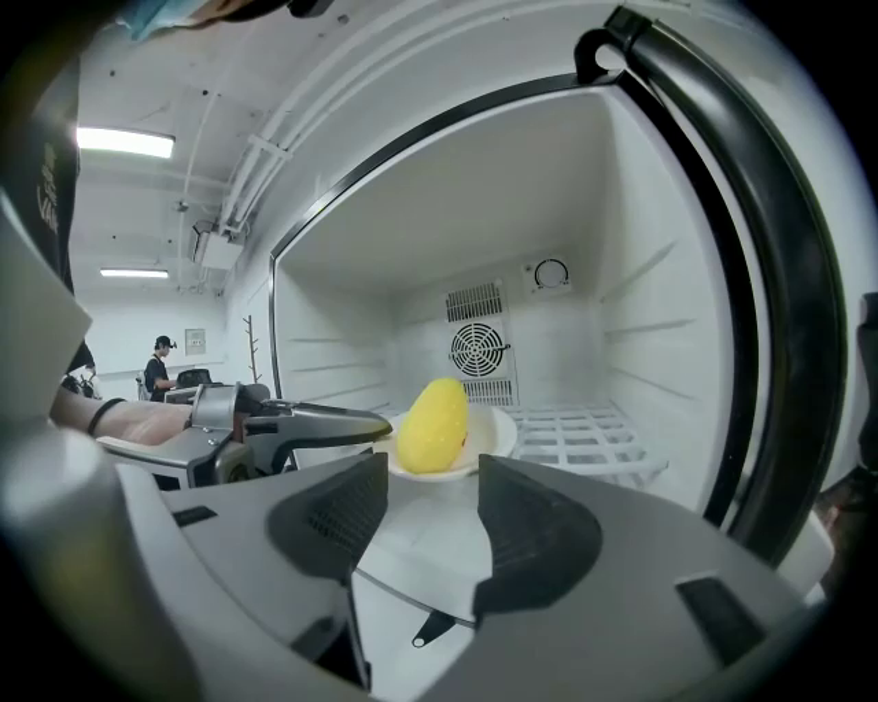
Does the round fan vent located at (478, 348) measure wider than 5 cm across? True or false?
true
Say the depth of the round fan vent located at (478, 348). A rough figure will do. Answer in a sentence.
The camera is separated from the round fan vent located at (478, 348) by 12 in.
